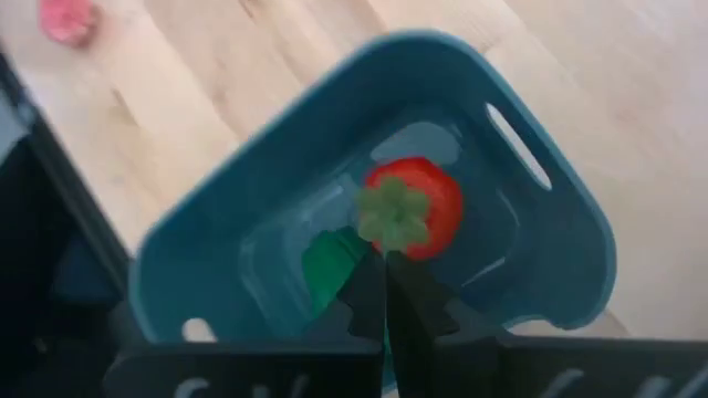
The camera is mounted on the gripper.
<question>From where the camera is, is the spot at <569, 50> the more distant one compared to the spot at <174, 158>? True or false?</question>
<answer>False.</answer>
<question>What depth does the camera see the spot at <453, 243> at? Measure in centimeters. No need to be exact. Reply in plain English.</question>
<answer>The spot at <453, 243> has a depth from the camera of 17 cm.</answer>
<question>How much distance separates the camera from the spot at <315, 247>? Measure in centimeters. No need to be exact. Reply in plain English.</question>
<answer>In this image, the depth of the spot at <315, 247> is roughly 15 cm.</answer>
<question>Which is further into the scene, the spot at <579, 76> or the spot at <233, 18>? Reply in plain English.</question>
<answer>For the spot at <579, 76> versus the spot at <233, 18>, the deeper object is the spot at <233, 18>.</answer>
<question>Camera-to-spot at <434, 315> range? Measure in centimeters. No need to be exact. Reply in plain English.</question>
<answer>The camera is separated from the spot at <434, 315> by 7 cm.</answer>
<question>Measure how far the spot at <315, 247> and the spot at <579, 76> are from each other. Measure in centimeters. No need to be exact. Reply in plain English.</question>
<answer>The spot at <315, 247> and the spot at <579, 76> are 13 cm apart.</answer>
